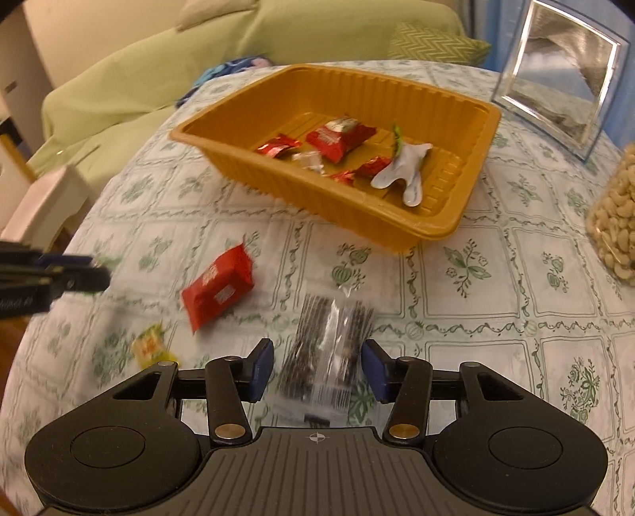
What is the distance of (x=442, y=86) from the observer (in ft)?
1.270

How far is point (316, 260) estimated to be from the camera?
0.718 ft

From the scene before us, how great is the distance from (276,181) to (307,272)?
0.252ft

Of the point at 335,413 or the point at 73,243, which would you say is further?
the point at 73,243

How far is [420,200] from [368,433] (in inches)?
8.15

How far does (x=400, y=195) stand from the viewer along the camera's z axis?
0.242 m

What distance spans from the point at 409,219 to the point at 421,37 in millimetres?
1089

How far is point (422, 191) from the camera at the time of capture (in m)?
0.249

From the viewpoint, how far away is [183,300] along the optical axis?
8.25 inches

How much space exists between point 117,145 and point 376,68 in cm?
141.3

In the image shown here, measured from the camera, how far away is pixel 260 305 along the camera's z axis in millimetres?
202

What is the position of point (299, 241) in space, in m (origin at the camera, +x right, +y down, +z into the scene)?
(-0.013, -0.025, 0.230)

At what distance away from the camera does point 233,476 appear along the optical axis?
1.70 inches

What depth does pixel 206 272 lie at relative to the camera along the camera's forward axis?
0.194 meters

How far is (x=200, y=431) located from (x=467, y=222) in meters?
0.251

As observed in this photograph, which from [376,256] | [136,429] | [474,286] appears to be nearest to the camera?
[136,429]

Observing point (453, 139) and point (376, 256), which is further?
point (453, 139)

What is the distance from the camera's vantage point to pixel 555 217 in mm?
218

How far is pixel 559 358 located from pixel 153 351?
0.280m

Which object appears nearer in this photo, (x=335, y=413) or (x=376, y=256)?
(x=335, y=413)

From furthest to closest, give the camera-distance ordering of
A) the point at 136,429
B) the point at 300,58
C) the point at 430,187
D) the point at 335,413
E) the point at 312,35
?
1. the point at 300,58
2. the point at 312,35
3. the point at 430,187
4. the point at 335,413
5. the point at 136,429

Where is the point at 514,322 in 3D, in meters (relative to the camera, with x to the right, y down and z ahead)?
(0.135, 0.033, 0.170)

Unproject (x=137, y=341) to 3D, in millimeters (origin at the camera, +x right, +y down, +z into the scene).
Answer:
(-128, 48, 181)
